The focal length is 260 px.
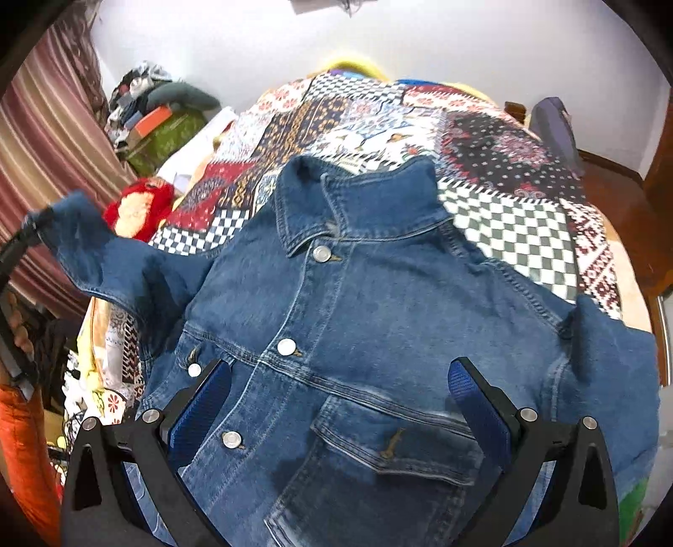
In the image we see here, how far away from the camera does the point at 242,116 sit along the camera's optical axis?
1.799 ft

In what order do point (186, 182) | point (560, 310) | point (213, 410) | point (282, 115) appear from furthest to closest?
point (186, 182), point (282, 115), point (560, 310), point (213, 410)

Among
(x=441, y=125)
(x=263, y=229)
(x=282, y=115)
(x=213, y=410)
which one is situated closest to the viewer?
(x=213, y=410)

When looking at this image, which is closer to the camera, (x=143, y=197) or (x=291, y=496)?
(x=291, y=496)

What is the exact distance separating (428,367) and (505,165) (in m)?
0.30

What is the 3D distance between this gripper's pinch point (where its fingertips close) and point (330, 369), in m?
0.09

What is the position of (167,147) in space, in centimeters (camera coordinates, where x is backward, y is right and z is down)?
(-112.0, -101.4, -80.8)

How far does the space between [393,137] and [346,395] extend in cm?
33.6

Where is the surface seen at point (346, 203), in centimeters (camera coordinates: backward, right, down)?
(-26.7, 0.8, -8.7)

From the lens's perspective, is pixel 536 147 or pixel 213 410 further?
pixel 536 147

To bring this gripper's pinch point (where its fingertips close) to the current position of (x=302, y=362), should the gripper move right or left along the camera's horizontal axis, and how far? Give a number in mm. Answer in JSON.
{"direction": "left", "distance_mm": 33}

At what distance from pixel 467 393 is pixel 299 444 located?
0.14m

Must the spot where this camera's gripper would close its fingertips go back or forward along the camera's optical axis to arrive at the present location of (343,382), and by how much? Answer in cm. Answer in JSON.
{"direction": "forward", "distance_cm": 7.5}

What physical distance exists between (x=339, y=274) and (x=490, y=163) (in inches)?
10.79

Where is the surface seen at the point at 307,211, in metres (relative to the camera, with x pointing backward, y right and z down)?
(-0.273, -0.035, -0.079)

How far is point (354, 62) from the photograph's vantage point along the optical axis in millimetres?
955

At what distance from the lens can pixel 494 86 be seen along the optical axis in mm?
867

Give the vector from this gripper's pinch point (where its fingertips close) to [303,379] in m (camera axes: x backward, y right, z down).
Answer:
(-0.081, -0.032, 0.045)

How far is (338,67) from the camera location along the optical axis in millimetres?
993

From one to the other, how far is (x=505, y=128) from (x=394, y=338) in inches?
16.81

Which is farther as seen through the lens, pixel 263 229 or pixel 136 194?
pixel 136 194

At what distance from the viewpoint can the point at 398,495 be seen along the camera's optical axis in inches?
5.08

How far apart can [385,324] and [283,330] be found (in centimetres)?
9.6

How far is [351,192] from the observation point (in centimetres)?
26.7

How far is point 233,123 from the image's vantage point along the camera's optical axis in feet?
1.81

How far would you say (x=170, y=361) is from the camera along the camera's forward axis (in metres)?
0.28

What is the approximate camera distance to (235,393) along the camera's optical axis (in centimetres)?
21.3
